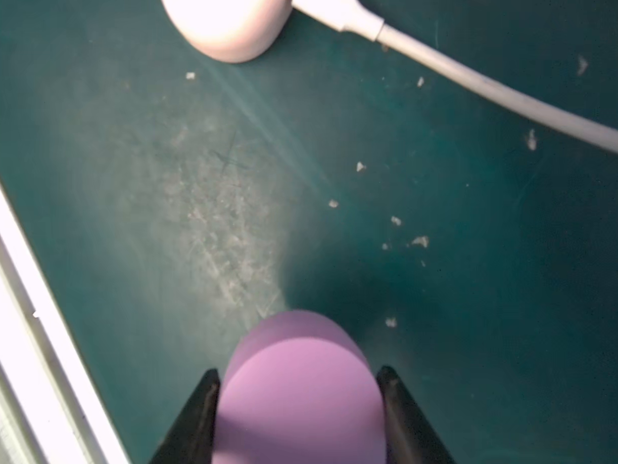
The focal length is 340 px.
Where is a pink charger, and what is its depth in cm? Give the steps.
Location: (300, 442)
Edge pixels: (216, 416), (383, 416)
Span in pixels = 383 - 216 = 167 px
True span ≈ 3.8 cm
Depth = focal length * true span / span in pixels = 340 * 3.8 / 167 = 7.7 cm
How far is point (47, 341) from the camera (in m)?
0.154
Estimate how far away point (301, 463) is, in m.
0.076
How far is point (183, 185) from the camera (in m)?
0.136
